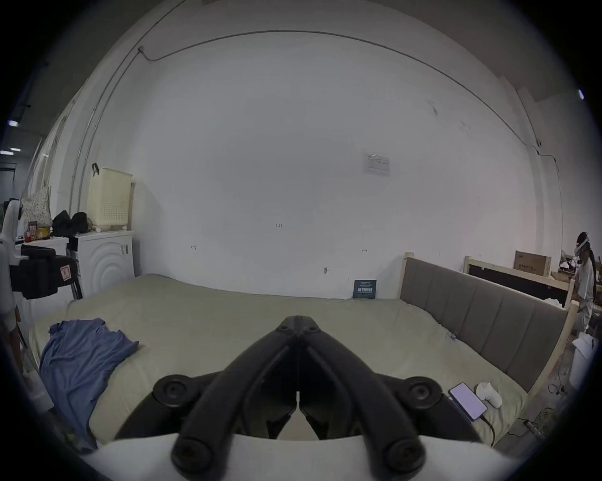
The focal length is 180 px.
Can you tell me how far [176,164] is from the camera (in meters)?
1.122

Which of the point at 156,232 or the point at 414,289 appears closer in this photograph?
the point at 414,289

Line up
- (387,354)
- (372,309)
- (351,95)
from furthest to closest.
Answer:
(351,95), (372,309), (387,354)

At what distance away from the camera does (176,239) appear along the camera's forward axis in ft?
3.821

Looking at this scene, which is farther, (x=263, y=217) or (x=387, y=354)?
(x=263, y=217)

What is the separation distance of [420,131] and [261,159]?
1.385 m

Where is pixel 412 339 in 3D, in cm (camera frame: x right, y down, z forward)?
(49.2, 43.5, 60.8)

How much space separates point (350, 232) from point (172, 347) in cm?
117.6

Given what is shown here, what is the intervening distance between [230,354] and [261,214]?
0.881 meters

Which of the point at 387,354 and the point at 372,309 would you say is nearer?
the point at 387,354

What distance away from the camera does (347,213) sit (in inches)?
46.71

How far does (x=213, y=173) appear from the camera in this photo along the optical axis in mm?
1140

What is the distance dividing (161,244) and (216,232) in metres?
0.546

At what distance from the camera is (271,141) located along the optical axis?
44.77 inches

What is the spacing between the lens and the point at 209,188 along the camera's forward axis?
1.147 meters

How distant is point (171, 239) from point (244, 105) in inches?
48.00

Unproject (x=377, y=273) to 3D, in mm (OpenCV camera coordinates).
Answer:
(560, 238, 1220)

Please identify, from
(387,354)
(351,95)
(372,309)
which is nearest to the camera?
(387,354)

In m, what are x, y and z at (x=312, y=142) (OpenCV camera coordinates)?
(0.078, -0.704, 1.143)

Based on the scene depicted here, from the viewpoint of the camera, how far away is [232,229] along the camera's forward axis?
46.15 inches

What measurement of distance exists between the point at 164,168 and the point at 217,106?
0.688m

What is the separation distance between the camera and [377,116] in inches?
44.33

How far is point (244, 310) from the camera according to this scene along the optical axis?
867mm
